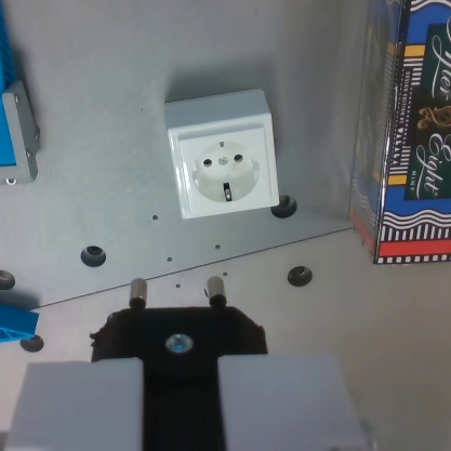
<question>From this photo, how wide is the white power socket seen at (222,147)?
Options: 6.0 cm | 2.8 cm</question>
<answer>6.0 cm</answer>
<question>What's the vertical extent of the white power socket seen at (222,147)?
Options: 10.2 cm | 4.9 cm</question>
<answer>4.9 cm</answer>
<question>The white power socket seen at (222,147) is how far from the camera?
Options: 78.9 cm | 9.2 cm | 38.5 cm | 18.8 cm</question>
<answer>38.5 cm</answer>
